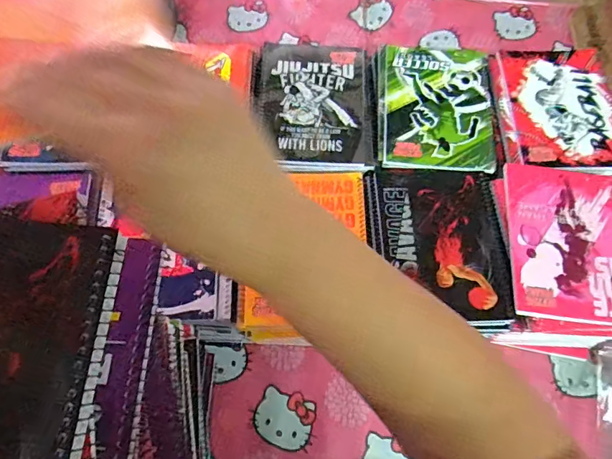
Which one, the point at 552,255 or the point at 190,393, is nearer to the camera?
the point at 190,393

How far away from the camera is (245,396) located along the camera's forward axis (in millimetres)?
627

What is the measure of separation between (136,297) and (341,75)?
479mm

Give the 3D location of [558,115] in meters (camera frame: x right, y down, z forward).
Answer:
(0.348, -0.157, 0.630)

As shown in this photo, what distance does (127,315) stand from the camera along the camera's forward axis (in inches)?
11.01

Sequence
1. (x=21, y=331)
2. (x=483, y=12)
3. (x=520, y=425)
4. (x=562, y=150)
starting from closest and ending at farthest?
(x=21, y=331) < (x=520, y=425) < (x=562, y=150) < (x=483, y=12)

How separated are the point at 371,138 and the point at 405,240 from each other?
150mm

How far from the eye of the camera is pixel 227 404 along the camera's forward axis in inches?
24.49

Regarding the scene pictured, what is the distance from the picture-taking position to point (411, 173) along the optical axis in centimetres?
59.8

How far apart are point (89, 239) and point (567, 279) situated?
532mm

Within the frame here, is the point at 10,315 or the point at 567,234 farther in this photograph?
the point at 567,234

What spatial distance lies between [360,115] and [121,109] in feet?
1.589

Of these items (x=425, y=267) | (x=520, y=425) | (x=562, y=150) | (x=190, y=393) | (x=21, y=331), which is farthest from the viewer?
(x=562, y=150)

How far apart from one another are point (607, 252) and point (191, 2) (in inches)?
31.79

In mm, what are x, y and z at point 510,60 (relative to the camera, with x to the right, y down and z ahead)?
(298, -246, 665)

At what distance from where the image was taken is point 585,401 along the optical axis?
2.072ft

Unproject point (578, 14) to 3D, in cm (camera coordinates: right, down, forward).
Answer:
(50.4, -39.7, 84.5)

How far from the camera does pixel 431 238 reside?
56.5 centimetres

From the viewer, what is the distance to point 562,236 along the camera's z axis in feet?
1.853

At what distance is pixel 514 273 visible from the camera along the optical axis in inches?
21.45

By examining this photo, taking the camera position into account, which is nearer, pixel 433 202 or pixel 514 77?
pixel 433 202

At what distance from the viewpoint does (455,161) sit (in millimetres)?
604

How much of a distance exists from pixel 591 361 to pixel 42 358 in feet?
2.261
